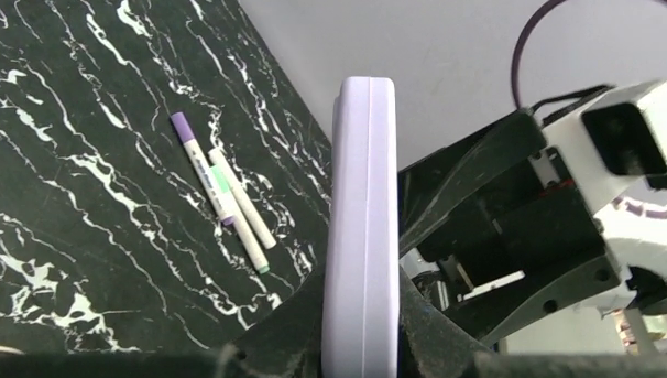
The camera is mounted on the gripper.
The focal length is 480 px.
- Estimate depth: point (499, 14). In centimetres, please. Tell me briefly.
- Point (499, 14) is at a depth of 66.5 centimetres.
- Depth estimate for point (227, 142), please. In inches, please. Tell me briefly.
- Looking through the camera, point (227, 142) is about 21.8 inches away.
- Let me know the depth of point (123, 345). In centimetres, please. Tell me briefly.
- Relative to the camera, point (123, 345) sits at a depth of 35.4 centimetres.
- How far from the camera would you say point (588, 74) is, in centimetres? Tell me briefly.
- From where the picture was taken, point (588, 74) is about 66.8 centimetres away.
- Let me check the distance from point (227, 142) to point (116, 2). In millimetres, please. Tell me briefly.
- The vector from point (227, 142) to point (116, 2) has a length of 174 millimetres.
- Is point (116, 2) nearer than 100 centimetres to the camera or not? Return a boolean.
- True
